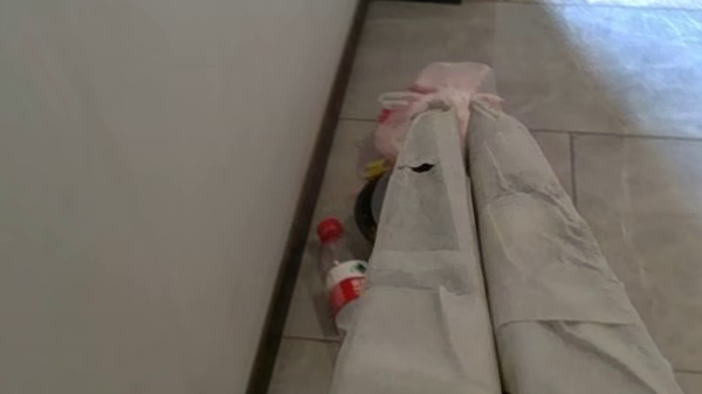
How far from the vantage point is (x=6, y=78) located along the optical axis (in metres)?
0.382

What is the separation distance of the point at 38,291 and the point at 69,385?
74 millimetres

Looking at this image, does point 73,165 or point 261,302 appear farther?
point 261,302

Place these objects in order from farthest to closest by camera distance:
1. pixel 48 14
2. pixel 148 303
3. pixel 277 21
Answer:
pixel 277 21 → pixel 148 303 → pixel 48 14

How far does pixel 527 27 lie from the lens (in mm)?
1358

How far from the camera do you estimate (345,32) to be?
4.125 feet

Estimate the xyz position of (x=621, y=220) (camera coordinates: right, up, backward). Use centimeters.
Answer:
(36.9, -3.2, -102.0)

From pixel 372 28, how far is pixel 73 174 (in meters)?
0.997

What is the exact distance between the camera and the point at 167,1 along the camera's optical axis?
1.840 ft

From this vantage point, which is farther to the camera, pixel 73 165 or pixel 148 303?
pixel 148 303

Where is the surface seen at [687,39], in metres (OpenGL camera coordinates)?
(0.594, 0.279, -1.303)

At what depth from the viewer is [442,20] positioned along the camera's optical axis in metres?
1.387

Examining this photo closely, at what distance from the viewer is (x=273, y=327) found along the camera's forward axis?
91.1 cm

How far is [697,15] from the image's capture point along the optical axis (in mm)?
1348

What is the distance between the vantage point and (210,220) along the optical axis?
0.688m

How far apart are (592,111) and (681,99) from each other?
0.486 feet

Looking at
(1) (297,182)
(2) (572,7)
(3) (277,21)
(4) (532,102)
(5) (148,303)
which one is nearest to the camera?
(5) (148,303)

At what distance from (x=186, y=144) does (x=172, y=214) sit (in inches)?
2.29

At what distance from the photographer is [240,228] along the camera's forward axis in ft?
2.546

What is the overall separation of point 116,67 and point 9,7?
113mm

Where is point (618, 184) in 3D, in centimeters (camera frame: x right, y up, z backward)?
(38.1, 1.9, -106.7)

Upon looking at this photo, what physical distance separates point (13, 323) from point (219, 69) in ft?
1.083
